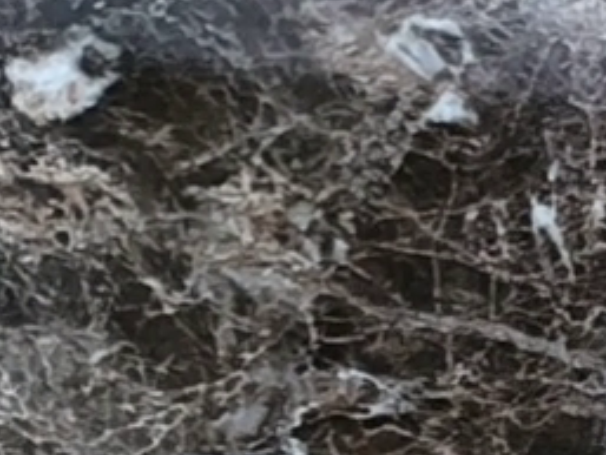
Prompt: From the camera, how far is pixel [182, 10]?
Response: 11.3 cm

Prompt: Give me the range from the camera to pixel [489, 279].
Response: 11.4 cm

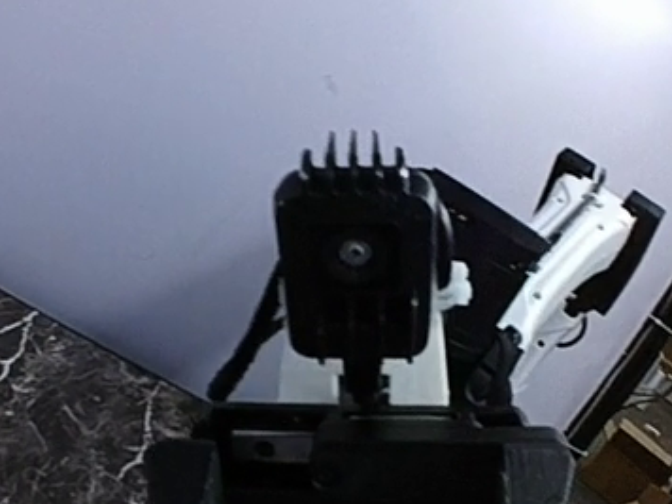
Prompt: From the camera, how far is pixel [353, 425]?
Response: 18.1 cm

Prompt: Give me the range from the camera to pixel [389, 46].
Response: 71.0 cm

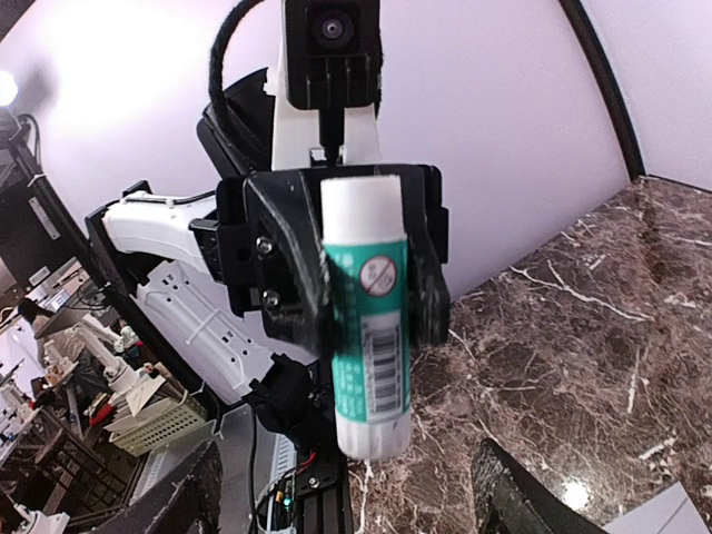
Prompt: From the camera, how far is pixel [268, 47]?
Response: 52.0 cm

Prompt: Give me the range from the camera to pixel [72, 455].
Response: 195.0 cm

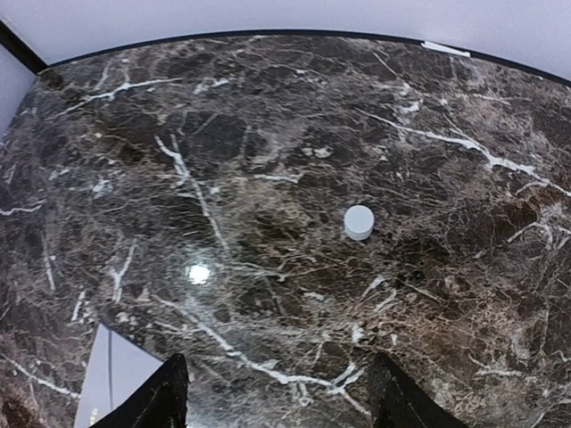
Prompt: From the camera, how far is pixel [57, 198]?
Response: 34.3 cm

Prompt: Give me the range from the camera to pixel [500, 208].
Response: 23.0 cm

